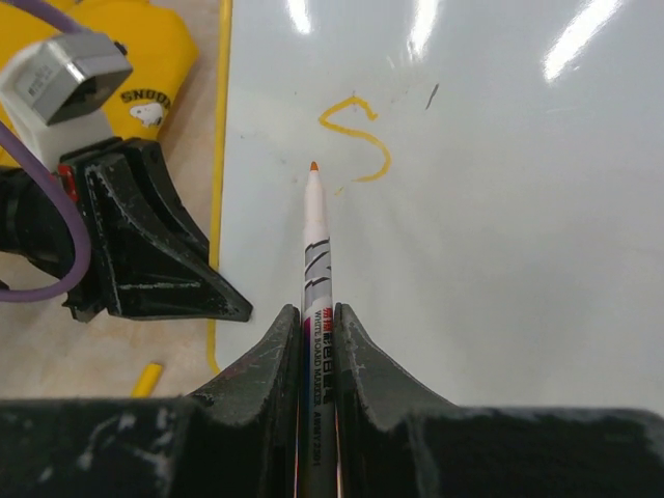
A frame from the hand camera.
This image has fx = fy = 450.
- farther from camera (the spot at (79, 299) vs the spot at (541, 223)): the spot at (79, 299)
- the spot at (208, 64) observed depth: 19.7 inches
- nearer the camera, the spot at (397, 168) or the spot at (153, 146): the spot at (397, 168)
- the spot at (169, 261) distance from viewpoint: 10.3 inches
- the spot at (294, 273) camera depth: 10.0 inches
